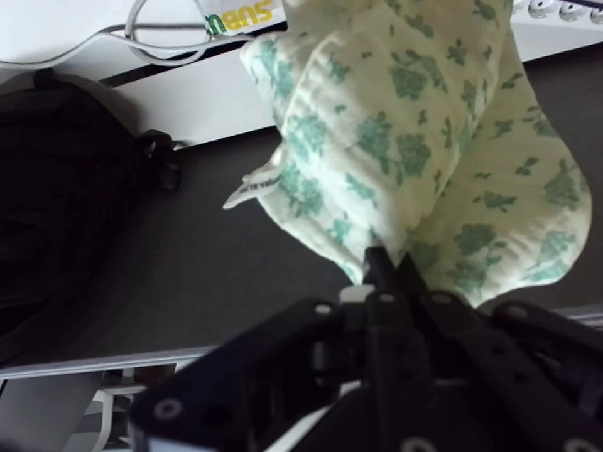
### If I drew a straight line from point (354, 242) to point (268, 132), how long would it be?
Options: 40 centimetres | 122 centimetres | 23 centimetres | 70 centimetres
70 centimetres

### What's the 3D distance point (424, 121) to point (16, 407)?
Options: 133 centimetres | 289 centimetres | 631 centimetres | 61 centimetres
133 centimetres

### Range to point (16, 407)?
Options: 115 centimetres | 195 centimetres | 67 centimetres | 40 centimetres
115 centimetres

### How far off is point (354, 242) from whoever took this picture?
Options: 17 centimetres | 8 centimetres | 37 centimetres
17 centimetres

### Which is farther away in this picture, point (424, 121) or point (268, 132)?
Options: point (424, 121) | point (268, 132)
point (268, 132)

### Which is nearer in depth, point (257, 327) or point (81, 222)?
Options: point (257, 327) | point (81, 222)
point (257, 327)

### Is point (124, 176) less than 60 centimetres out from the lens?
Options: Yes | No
No

